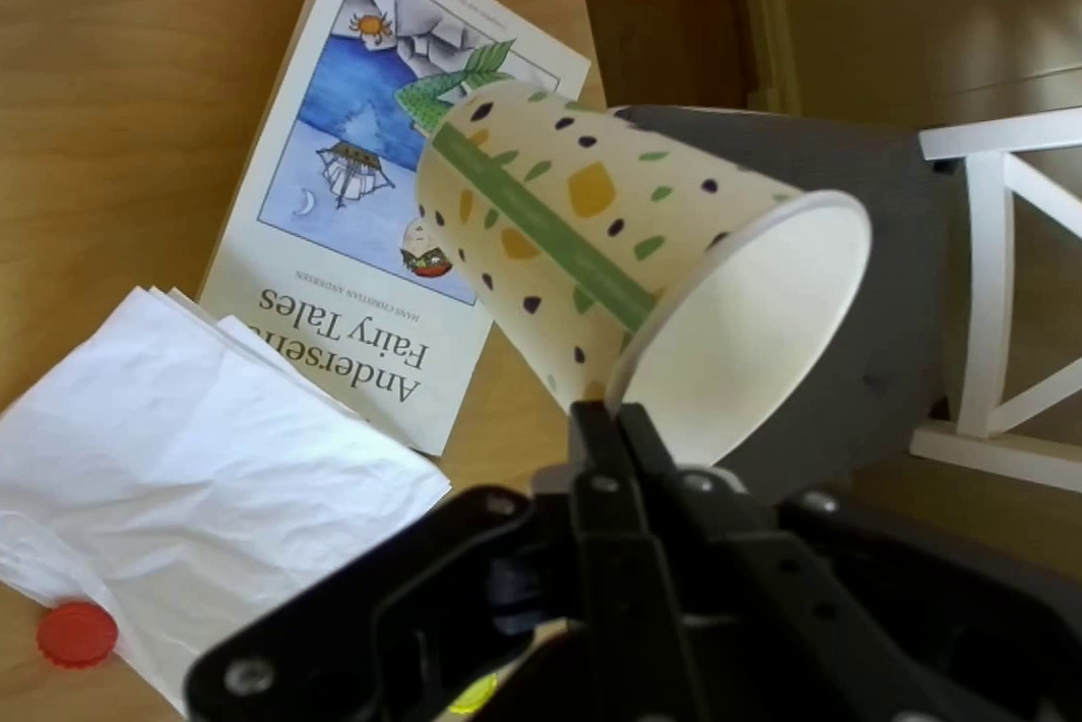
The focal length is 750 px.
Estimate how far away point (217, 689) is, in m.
0.083
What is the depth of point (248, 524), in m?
0.342
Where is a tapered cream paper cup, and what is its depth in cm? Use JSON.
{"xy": [661, 271], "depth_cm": 15.4}
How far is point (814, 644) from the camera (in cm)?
8.3
